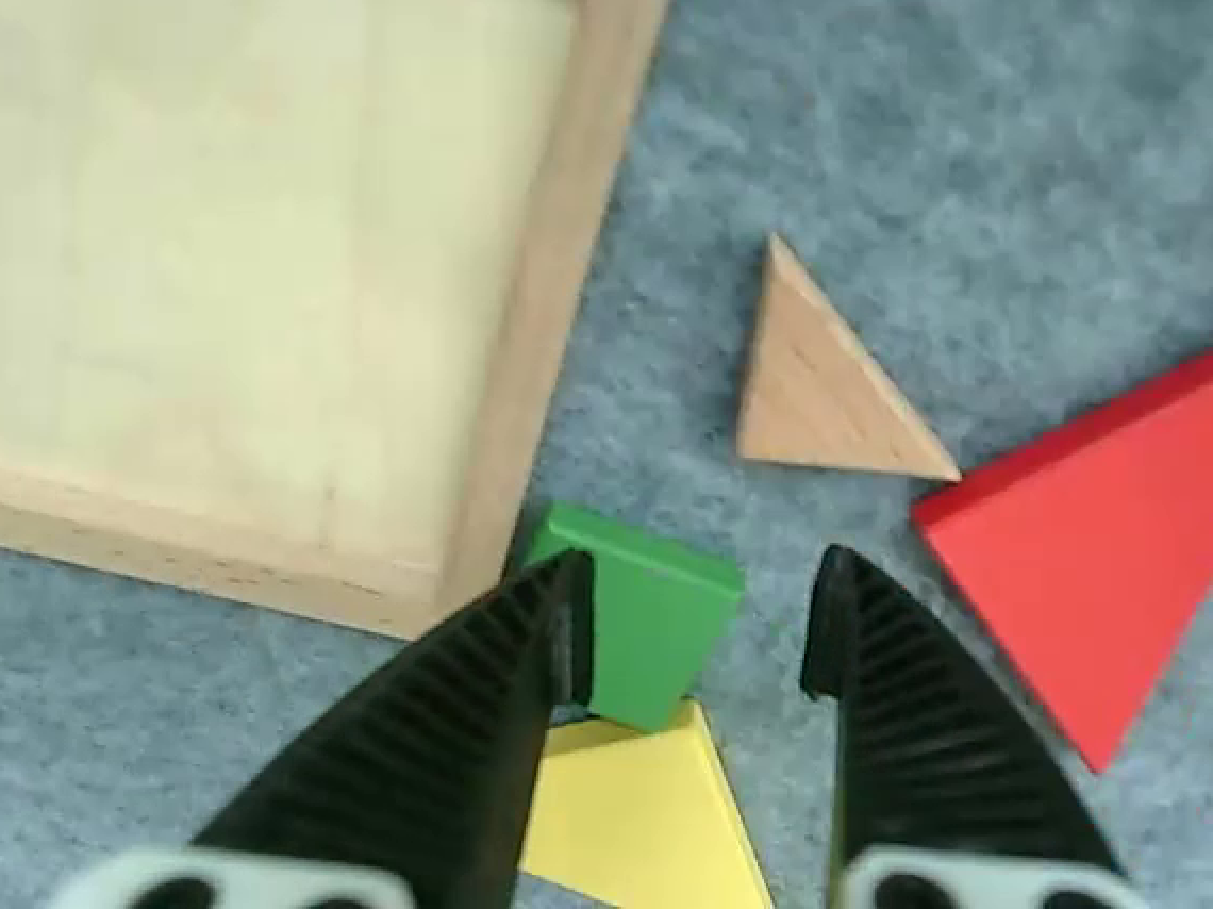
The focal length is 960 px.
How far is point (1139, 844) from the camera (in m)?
0.194
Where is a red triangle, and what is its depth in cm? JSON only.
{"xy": [1114, 529], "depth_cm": 14.7}
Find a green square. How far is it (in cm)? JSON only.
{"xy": [639, 618], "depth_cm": 15.9}
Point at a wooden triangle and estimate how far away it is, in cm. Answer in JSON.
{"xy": [824, 401], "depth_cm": 13.9}
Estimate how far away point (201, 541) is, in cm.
15.7
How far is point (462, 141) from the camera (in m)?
0.131
